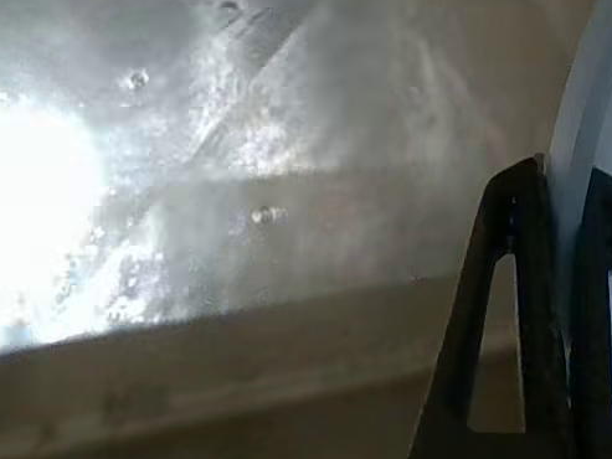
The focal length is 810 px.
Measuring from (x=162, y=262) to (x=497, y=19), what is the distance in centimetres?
20.5

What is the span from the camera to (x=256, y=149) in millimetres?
382

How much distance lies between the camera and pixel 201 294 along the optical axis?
394mm

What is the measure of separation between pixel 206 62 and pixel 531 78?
175 millimetres

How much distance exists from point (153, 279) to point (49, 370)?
58mm

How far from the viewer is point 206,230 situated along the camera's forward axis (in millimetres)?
386

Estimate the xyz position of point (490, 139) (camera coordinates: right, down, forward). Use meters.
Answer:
(0.101, -0.049, 0.424)

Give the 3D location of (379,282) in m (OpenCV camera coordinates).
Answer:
(0.040, 0.028, 0.426)

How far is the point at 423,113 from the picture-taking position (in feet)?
1.333

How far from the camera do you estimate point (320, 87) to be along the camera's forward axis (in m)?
0.384

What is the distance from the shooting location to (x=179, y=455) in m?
0.391

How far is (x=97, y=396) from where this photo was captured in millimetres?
391

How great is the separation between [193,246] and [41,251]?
6.2cm

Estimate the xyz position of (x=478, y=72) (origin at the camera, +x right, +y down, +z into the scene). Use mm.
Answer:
(91, -82, 410)

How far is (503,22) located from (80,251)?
9.12 inches

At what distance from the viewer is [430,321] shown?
444 mm

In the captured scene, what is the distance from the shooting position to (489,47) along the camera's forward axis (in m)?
0.407

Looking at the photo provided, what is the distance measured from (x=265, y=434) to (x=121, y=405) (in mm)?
68
